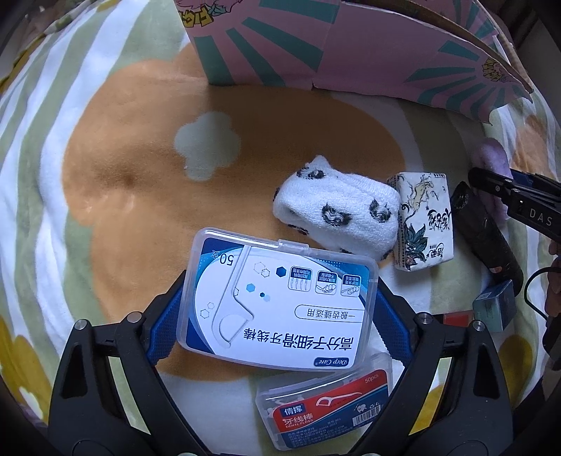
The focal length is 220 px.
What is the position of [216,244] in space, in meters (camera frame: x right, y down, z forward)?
(-0.027, 0.012, 0.090)

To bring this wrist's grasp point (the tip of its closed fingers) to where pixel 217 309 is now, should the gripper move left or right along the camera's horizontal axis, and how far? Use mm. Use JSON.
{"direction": "left", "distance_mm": 26}

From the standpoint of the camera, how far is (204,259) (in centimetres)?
8.9

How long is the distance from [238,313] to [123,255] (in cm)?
9.0

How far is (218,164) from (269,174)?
1.28 inches

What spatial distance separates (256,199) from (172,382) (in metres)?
0.139

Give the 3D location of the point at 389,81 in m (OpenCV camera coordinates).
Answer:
(0.084, -0.103, 0.127)

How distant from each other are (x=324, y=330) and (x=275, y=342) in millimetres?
22

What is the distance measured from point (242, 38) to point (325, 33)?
47 mm

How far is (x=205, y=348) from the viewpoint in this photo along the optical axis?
0.258 feet

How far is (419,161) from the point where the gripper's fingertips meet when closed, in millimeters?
134

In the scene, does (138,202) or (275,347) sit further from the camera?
(138,202)

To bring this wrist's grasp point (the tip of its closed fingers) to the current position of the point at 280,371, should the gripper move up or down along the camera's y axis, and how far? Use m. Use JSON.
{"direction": "down", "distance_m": 0.059}

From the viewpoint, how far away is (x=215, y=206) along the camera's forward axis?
124 millimetres

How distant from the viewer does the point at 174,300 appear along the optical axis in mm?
85

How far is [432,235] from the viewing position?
0.364 feet

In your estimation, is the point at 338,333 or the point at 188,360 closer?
the point at 338,333

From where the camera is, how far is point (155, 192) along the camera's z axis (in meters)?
0.122

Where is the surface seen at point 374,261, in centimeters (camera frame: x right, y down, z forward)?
(4.4, 2.2, 9.4)

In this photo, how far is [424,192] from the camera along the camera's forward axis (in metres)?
0.114

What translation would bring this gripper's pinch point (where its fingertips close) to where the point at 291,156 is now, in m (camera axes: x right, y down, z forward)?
(0.007, -0.072, 0.002)

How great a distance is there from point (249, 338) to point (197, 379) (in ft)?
0.234

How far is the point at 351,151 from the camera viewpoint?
0.137 metres

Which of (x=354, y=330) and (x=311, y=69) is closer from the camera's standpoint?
(x=354, y=330)

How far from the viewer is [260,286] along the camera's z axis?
87 millimetres
